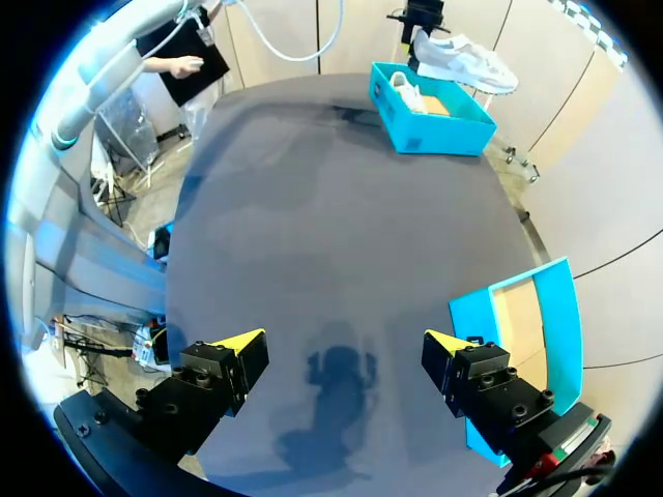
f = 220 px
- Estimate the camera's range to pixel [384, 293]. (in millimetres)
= 418
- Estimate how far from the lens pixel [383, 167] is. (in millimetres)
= 527
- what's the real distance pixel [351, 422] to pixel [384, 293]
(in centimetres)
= 27.1
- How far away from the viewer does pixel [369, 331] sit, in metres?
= 0.392
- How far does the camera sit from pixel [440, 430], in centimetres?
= 31.6
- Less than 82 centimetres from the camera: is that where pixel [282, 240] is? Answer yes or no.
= Yes
